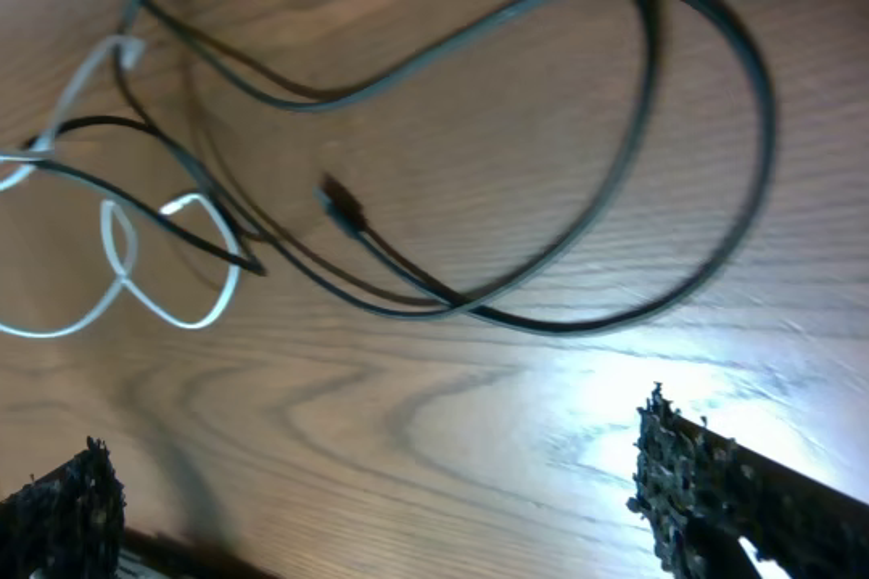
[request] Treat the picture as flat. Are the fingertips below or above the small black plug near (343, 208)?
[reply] below
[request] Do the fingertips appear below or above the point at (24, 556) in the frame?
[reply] above
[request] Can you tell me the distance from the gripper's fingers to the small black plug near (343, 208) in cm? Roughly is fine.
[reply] 20 cm
